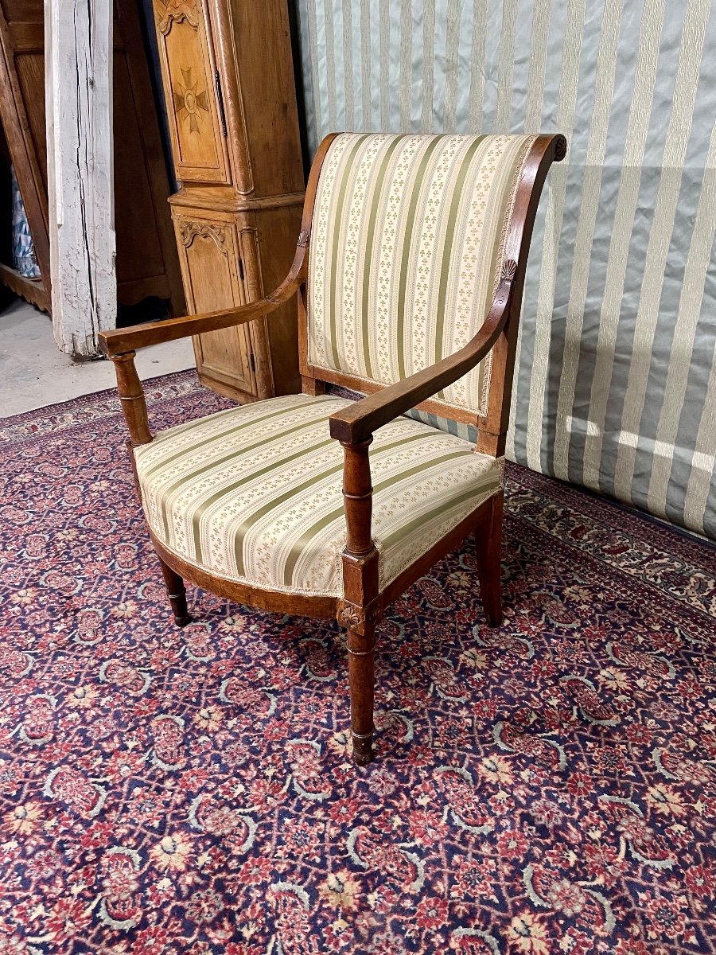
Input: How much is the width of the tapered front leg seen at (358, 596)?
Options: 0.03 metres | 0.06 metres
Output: 0.06 metres
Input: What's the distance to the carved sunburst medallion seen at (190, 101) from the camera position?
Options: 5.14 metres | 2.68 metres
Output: 2.68 metres
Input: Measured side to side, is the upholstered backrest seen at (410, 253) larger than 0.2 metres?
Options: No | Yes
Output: Yes
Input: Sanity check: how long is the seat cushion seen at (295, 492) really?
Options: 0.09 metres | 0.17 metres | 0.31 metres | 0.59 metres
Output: 0.59 metres
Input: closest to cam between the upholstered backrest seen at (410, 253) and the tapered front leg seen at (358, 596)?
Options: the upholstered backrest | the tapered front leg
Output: the tapered front leg
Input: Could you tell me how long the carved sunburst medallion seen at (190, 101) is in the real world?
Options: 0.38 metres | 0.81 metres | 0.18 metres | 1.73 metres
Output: 0.18 metres
